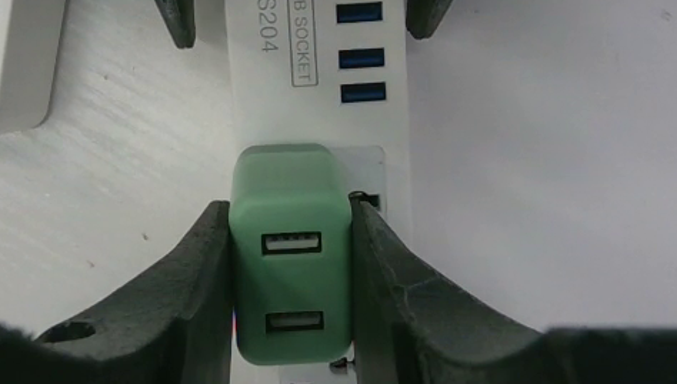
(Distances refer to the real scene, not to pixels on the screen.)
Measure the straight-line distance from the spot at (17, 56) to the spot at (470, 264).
Approximately 15.7 centimetres.
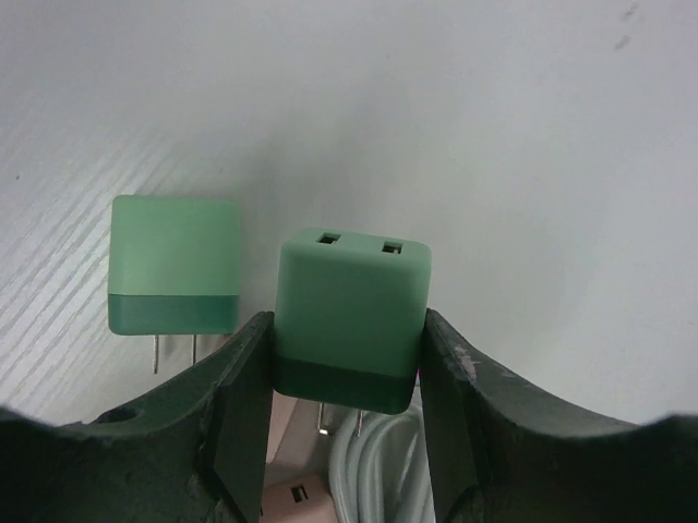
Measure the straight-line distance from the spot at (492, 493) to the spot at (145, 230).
Approximately 12.8 centimetres.
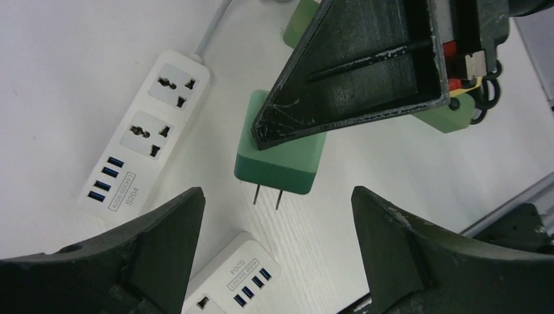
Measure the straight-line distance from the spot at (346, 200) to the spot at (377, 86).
Approximately 22.4 centimetres.
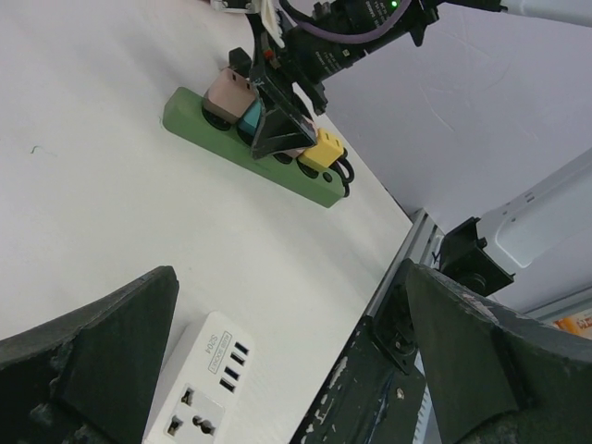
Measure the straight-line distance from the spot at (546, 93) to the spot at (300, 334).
Approximately 57.3 centimetres.
